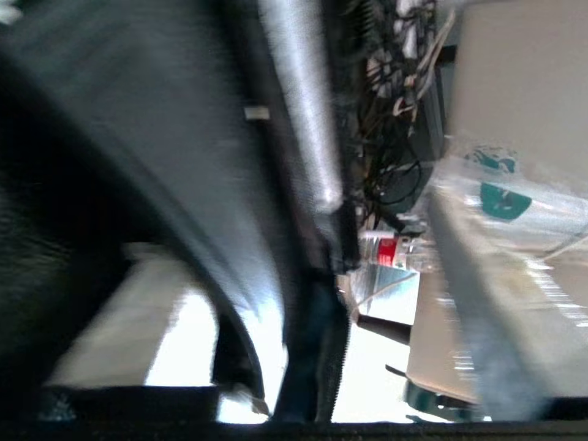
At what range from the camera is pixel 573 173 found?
57.0 cm

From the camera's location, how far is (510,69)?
604 millimetres

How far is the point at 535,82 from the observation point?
590 millimetres

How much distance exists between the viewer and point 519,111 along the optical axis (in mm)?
603
